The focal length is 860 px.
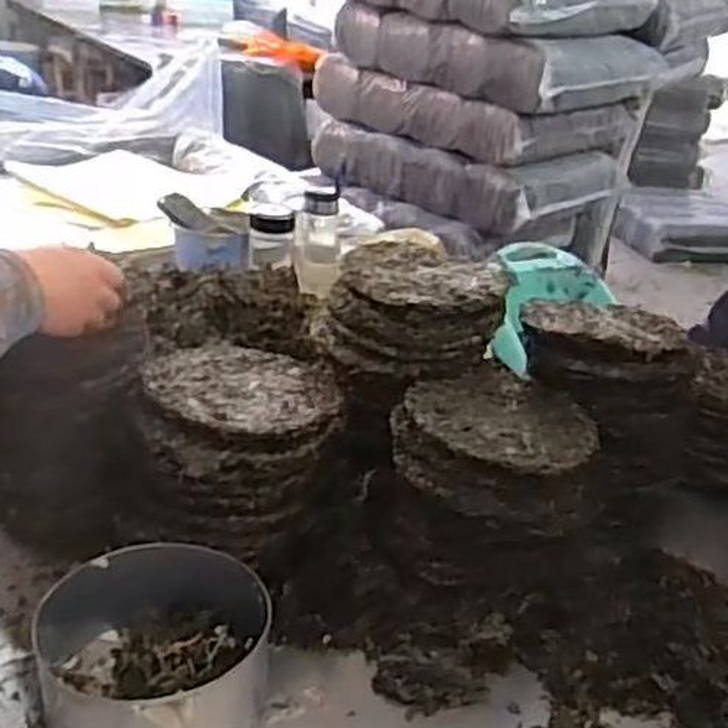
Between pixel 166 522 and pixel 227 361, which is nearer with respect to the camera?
pixel 166 522

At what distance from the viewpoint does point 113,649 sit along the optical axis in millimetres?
823

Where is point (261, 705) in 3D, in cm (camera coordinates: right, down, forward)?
(-9.1, 30.8, 77.8)

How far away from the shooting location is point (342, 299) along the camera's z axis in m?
1.02

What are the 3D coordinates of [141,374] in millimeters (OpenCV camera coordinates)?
(-228, 12, 929)

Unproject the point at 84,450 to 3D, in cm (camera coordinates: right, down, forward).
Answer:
(-28.5, 9.1, 92.4)

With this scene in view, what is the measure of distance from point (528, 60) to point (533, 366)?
6.217ft

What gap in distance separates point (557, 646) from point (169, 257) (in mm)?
1002

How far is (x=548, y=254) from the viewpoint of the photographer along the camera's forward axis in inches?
63.46

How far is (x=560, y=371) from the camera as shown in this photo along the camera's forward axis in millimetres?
1004

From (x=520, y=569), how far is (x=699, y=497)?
14.35 inches

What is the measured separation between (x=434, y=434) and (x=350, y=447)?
206 mm

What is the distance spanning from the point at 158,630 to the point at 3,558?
0.717 feet

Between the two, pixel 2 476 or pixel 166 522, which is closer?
pixel 166 522

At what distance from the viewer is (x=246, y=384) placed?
37.28 inches

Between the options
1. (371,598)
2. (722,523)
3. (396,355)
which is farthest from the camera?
(722,523)

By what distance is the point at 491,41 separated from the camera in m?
2.72

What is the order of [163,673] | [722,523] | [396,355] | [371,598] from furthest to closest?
[722,523] > [396,355] > [371,598] > [163,673]

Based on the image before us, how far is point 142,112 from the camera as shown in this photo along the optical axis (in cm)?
234.5

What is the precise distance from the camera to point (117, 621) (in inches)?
33.10

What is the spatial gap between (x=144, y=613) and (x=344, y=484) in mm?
277

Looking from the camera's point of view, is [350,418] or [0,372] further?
[350,418]

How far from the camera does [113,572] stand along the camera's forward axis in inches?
33.13
